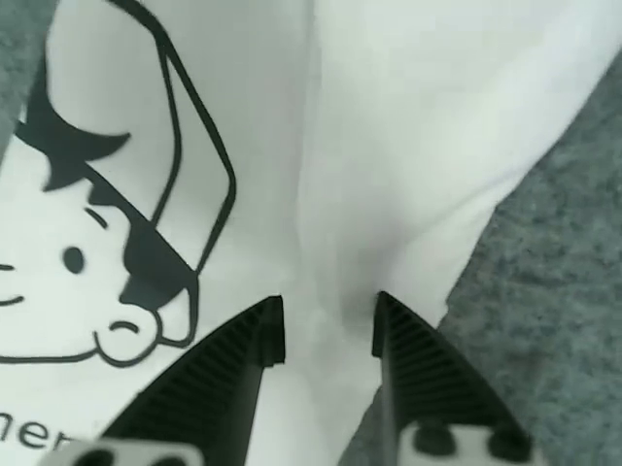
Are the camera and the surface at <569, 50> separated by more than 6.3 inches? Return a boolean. False
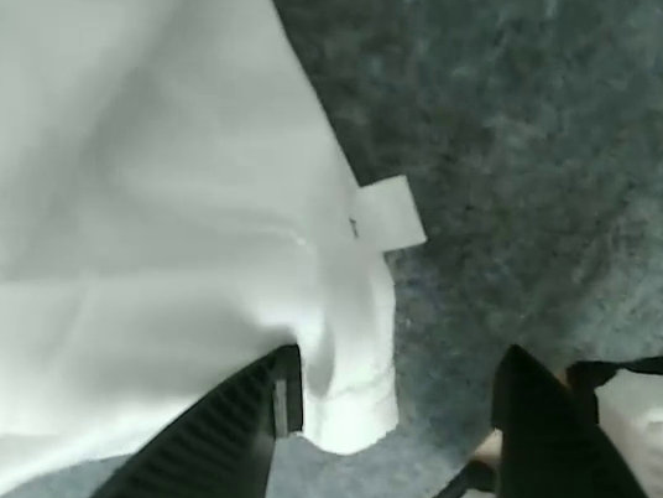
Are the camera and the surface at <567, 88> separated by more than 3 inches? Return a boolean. True
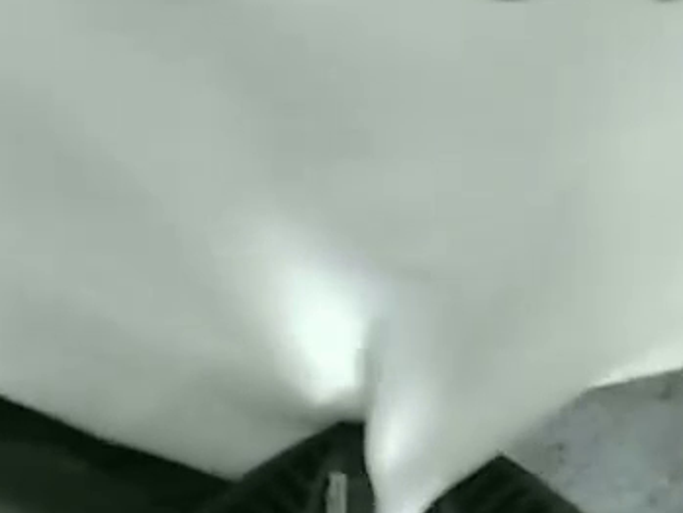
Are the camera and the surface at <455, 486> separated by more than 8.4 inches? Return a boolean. False
